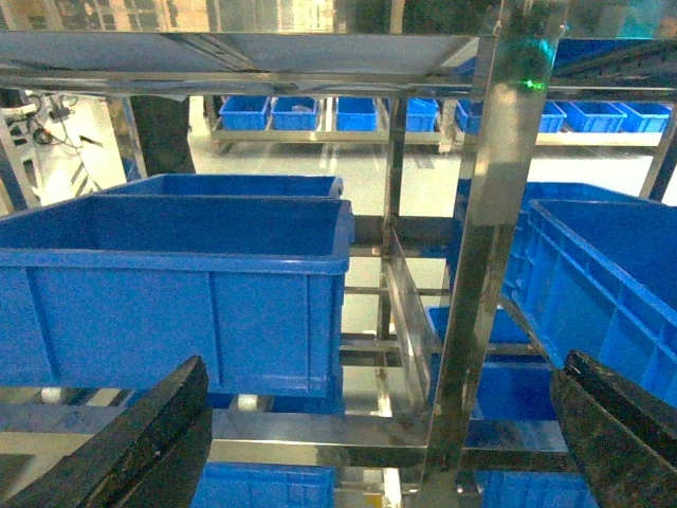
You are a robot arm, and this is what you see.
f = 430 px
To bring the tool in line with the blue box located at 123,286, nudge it left.
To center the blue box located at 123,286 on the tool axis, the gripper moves 23.9cm left and 17.1cm down.
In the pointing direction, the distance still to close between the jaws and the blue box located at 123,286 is 29.3cm.
